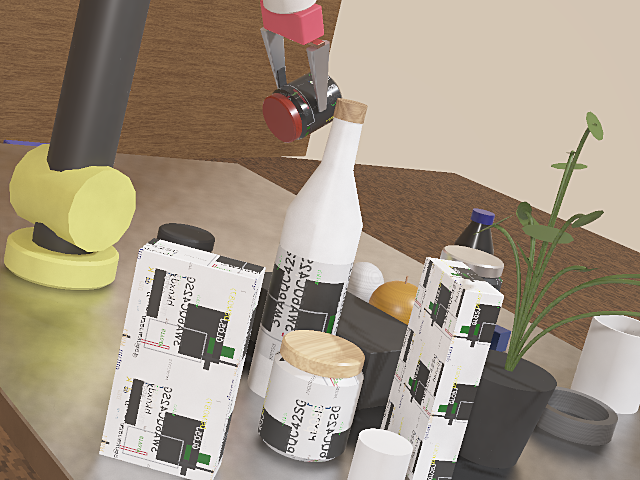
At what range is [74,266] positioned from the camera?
47.54 inches

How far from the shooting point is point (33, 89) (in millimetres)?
4797

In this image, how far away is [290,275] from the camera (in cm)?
102.1

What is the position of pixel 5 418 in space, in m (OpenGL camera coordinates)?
(-0.275, -0.156, -0.926)

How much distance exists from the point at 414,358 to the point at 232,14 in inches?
194.77

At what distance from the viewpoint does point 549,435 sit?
44.49 inches

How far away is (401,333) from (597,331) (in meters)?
0.260

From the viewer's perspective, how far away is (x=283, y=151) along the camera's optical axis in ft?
21.341

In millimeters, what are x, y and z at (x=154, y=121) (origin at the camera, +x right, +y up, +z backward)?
(-858, 615, -5500)

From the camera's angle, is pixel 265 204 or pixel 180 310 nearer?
pixel 180 310

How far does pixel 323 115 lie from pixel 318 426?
26.77 inches

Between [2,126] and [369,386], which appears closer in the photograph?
[369,386]

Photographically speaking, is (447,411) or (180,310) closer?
(180,310)

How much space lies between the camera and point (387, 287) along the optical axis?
1.294 metres

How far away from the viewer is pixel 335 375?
0.918 metres

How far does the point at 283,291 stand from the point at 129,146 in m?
4.516

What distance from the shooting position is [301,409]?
0.922 meters
